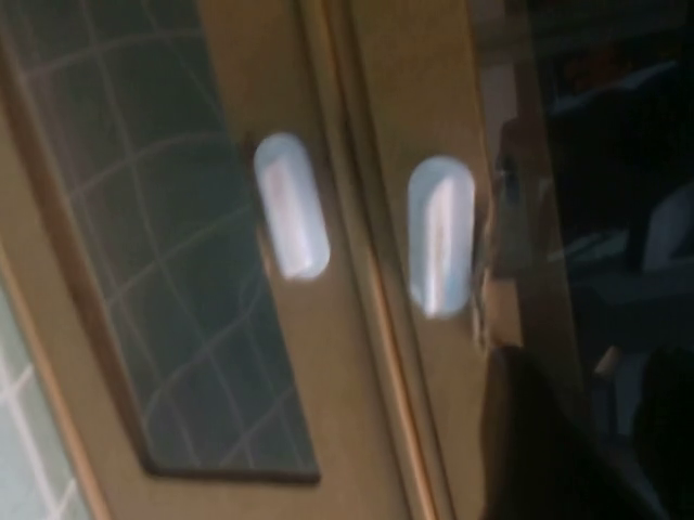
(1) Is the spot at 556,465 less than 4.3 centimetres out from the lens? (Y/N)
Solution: N
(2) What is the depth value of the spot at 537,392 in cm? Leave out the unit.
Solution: 9.2
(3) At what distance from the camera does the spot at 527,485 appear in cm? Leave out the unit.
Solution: 6.4
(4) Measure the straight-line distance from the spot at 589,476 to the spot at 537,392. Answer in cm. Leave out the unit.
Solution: 2.6
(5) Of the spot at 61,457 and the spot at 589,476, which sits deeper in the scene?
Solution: spot at 61,457
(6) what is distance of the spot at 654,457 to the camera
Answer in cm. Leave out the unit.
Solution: 11.2
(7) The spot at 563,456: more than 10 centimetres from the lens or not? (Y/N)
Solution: N
